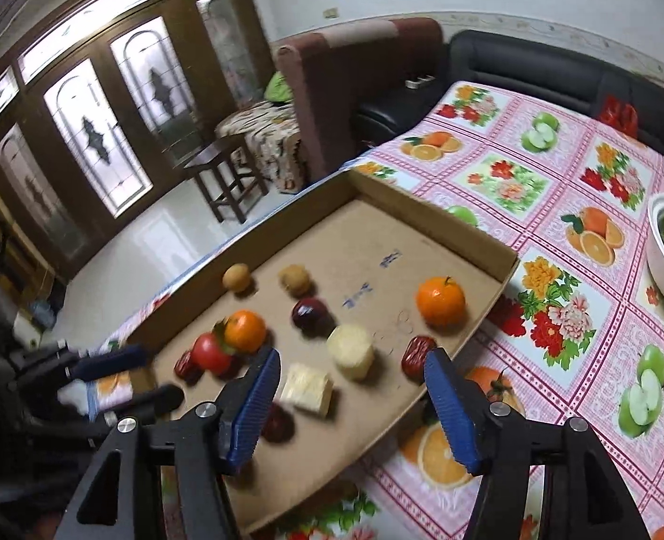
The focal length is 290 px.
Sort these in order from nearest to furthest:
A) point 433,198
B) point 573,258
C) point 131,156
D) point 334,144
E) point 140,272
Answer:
point 573,258, point 433,198, point 334,144, point 140,272, point 131,156

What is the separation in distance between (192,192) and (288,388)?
2697 millimetres

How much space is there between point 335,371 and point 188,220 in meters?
2.271

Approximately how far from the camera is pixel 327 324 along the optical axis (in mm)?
229

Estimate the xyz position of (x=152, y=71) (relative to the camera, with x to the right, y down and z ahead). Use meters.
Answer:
(-1.703, -1.844, 1.840)

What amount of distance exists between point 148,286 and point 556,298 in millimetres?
2088

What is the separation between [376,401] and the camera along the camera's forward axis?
182mm

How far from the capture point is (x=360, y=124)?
1246 mm

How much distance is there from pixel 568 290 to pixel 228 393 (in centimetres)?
26.1

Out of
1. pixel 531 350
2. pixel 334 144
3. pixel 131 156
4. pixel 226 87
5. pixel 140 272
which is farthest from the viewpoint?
pixel 226 87

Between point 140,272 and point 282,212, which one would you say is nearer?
point 282,212

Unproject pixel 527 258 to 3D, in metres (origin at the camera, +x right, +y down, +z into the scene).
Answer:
(0.178, -0.012, 0.223)

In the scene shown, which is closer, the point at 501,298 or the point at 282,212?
the point at 501,298

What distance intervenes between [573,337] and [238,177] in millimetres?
2065

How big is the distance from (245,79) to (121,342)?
3201mm

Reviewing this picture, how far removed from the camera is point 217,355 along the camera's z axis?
206 millimetres

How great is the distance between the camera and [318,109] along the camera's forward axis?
1161 mm

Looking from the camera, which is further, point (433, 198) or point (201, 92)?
point (201, 92)

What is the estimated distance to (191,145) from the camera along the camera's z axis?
2.594 meters

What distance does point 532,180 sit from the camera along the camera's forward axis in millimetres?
280

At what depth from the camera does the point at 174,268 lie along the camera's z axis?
68.61 inches

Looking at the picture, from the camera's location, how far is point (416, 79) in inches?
48.58

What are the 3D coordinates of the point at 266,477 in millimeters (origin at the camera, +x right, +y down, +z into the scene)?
(-48, 143, 161)
